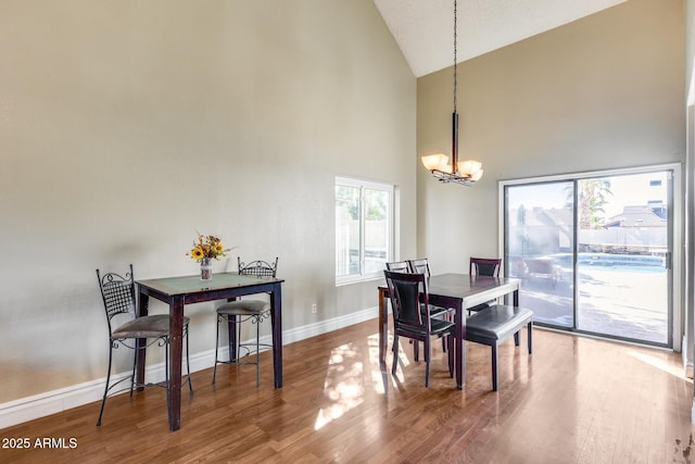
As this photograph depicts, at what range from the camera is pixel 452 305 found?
3.06m

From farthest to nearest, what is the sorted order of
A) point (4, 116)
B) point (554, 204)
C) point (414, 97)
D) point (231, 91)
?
point (414, 97)
point (554, 204)
point (231, 91)
point (4, 116)

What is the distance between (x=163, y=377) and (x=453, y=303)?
2721mm

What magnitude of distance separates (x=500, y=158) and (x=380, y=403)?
4.01m

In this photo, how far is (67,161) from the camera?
2.66 meters

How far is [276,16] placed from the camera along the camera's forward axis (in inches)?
158

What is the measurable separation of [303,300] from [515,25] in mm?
4746

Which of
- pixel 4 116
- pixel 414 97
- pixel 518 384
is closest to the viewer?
pixel 4 116

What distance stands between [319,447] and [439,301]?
1590mm

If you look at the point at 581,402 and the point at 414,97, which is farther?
the point at 414,97

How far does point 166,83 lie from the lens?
10.4 feet

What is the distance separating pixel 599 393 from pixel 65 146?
476 cm

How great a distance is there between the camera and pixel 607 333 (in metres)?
4.27

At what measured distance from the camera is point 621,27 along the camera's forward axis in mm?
4105

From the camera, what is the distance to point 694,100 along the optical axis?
10.3ft

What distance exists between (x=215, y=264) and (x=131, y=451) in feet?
5.72

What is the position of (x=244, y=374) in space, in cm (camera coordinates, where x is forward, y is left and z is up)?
(331, 99, -138)

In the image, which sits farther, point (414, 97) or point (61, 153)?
point (414, 97)

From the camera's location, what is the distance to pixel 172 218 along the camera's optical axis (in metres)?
3.20

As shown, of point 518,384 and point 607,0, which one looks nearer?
point 518,384

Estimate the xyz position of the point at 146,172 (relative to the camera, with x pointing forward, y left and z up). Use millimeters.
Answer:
(3045, 1798, 533)

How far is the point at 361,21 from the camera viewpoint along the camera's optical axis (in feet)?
16.6

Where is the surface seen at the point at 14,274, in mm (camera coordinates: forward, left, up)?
(2457, 2398, -305)
